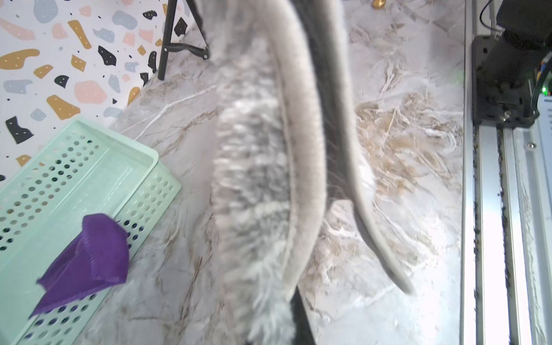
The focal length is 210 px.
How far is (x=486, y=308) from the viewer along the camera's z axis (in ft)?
0.742

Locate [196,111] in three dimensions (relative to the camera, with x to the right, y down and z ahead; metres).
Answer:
(-0.176, -0.127, 0.476)

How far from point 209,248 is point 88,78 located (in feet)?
1.561

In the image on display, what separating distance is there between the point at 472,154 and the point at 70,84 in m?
0.764

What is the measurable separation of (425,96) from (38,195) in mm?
724

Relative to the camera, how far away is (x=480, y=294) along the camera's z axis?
233mm

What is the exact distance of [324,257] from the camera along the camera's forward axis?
28.5 cm

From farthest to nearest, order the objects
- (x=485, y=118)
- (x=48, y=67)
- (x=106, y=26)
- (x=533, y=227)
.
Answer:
(x=106, y=26) > (x=48, y=67) > (x=485, y=118) > (x=533, y=227)

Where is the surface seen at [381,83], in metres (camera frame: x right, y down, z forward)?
(0.204, -0.161, 0.403)

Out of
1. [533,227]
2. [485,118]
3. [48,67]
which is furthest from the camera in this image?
[48,67]

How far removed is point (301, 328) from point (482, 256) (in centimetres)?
30.6

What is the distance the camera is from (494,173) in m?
0.287

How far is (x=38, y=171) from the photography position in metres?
0.394

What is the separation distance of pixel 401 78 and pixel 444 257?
0.303 metres

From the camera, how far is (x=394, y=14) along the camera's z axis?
490 millimetres

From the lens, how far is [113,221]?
0.282m

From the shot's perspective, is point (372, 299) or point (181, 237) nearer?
point (372, 299)

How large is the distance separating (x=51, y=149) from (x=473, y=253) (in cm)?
68.5

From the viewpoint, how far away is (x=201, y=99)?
493mm

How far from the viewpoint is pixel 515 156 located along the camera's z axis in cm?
29.1

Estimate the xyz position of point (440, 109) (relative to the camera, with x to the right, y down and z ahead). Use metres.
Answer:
(0.278, -0.100, 0.349)

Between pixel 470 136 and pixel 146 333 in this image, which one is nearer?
pixel 146 333

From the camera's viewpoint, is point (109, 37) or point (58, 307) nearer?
point (58, 307)
